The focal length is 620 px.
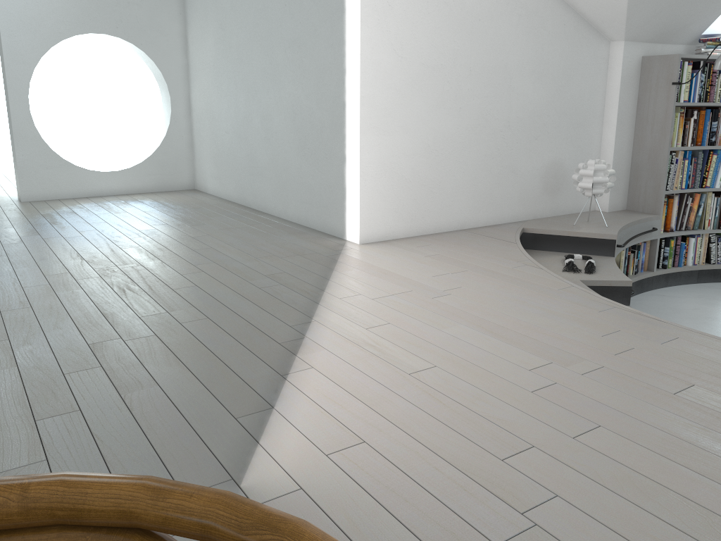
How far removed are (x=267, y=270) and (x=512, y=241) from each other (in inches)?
71.6

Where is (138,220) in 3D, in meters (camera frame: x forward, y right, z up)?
(5.20, -1.85, 0.26)

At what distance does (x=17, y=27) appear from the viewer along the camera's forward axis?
581cm

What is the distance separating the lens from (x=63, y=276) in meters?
3.52

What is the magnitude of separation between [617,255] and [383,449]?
4.18m

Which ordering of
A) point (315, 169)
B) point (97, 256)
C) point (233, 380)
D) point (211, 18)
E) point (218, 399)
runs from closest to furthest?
point (218, 399) → point (233, 380) → point (97, 256) → point (315, 169) → point (211, 18)

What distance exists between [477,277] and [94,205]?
13.2ft

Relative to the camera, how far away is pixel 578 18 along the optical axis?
512 centimetres

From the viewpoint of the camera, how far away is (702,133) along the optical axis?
5.57 metres

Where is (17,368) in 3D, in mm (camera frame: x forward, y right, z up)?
(2312, -1272, -431)

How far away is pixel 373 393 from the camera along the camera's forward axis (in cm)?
212

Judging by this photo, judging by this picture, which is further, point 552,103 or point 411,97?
point 552,103

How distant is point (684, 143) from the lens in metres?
5.52

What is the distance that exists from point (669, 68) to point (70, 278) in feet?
16.1

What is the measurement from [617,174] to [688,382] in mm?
3773

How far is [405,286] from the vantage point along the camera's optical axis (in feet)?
11.0

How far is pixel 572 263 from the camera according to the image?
4.41 m

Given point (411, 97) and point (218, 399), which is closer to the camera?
point (218, 399)

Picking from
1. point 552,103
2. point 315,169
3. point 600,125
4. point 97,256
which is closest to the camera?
point 97,256

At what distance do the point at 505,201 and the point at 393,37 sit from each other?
5.47 feet

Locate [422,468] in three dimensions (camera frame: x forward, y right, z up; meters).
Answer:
(1.69, 0.17, -0.59)

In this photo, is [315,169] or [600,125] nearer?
[315,169]

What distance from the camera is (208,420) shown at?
193 cm
